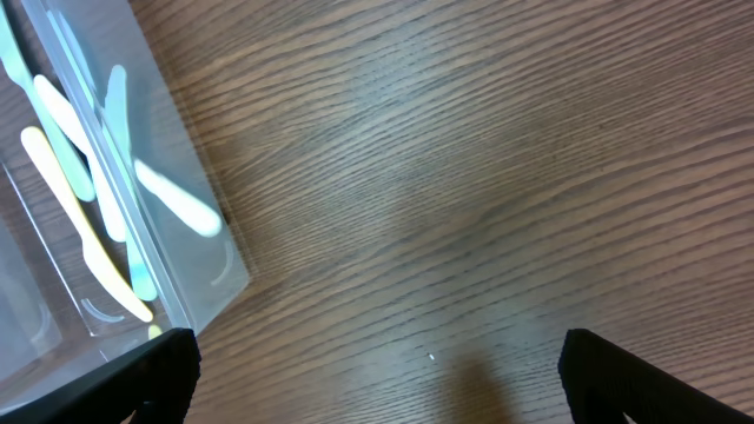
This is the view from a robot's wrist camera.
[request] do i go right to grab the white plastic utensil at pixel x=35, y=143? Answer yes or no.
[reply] No.
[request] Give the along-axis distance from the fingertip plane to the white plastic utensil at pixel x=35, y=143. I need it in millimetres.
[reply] 213
